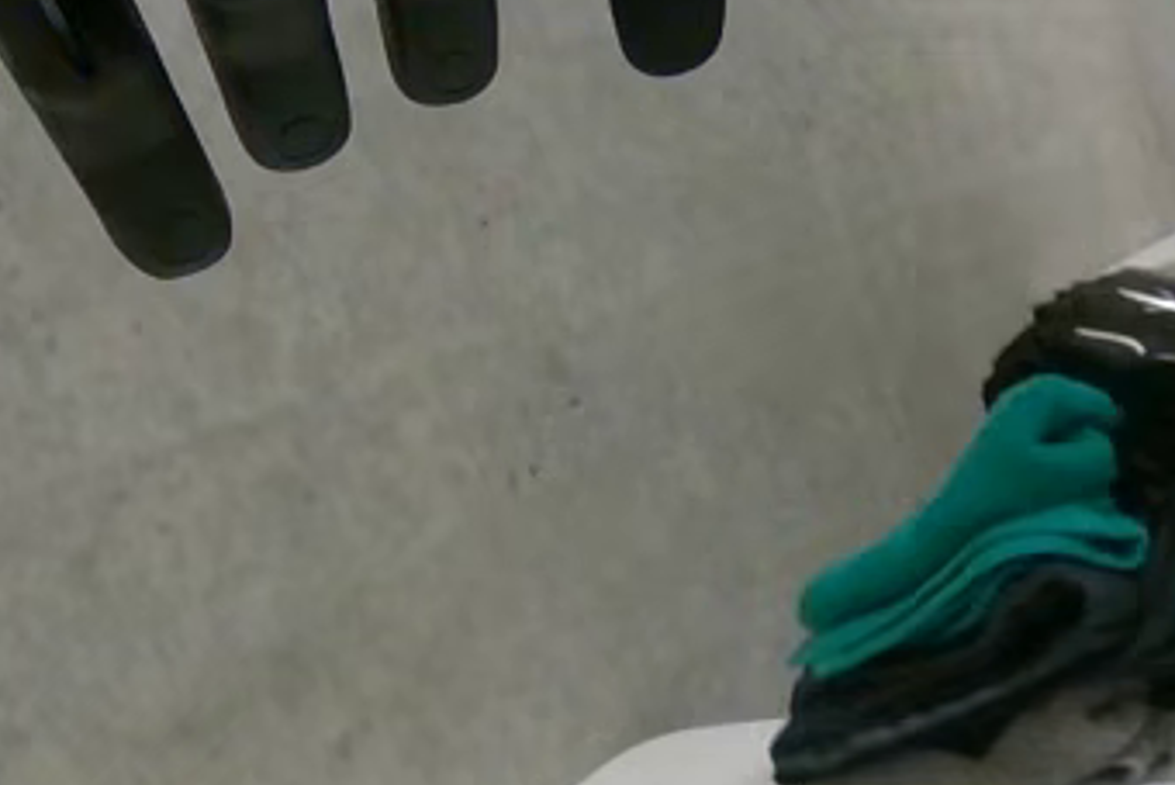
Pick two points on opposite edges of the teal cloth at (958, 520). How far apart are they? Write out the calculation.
True size ~ 15.3 cm
Endpoints: (825, 571), (1116, 461)
Size in pixels = sqrt((1116 - 825)**2 + (571 - 461)**2) = 311 px
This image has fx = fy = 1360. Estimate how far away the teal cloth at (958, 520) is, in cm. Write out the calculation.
Depth = focal length * true size / size in pixels = 1360 * 15.3 / 311 = 66.9 cm
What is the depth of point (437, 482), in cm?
88.6
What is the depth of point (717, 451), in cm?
113.1
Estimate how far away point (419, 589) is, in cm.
86.0
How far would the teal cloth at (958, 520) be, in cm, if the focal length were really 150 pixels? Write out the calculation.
Depth = focal length * true size / size in pixels = 150 * 15.3 / 311 = 7.4 cm
